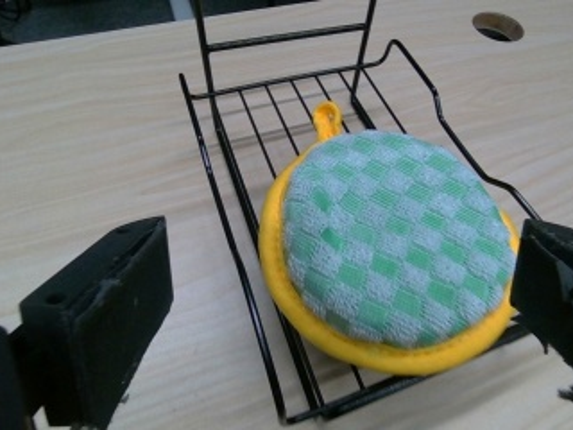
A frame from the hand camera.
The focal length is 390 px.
more distant of point (242, 221) / point (113, 22) ... Point (113, 22)
nearer of point (15, 17) and point (43, 158) ... Point (43, 158)
point (131, 68) z-depth ... 30.5 centimetres
lens-to-point (187, 316) distance ... 20.4 centimetres
camera range to point (40, 108) ... 28.0 centimetres
point (242, 221) / point (43, 158) distance ... 13.7 centimetres
